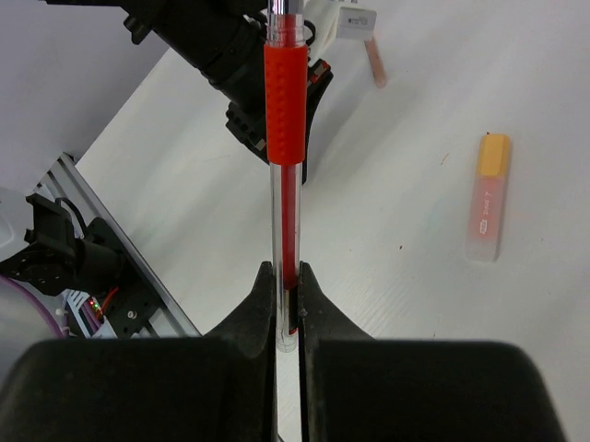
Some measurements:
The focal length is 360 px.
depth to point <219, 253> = 0.426 m
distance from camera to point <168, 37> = 0.258 m
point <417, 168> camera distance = 0.357 m
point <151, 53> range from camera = 0.669 m
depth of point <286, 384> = 0.100 m
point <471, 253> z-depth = 0.307 m
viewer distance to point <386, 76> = 0.410 m
